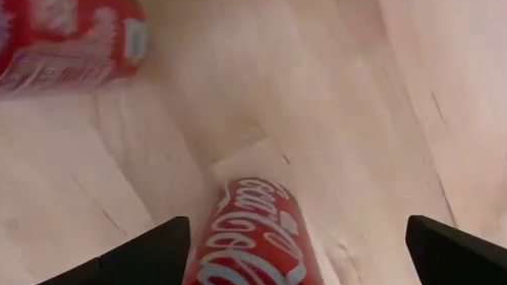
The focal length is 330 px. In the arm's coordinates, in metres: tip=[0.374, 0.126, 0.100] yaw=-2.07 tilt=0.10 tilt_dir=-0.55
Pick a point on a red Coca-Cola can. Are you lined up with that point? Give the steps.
Red Coca-Cola can: pixel (252, 271)
Spot straight below the gripper: (286, 157)
Gap right in the image ≈ -0.016 m
Gap up in the image ≈ -0.016 m
Image right, in the arm's axes = (cos(yaw), sin(yaw)) = (cos(-2.07), sin(-2.07)) = (-0.479, -0.878)
Image up, in the arm's axes = (-sin(yaw), cos(yaw)) = (0.878, -0.479)
Move = gap right × image right + gap up × image up = -0.016 × (-0.479, -0.878) + (-0.016) × (0.878, -0.479) = (-0.006, 0.022) m
New position = tip + move = (0.374, 0.126) + (-0.006, 0.022) = (0.368, 0.148) m
Length of the move = √((-0.006)² + 0.022²) = 0.023 m
Lined up (within 0.02 m)? 0.023 ≥ 0.02, so no
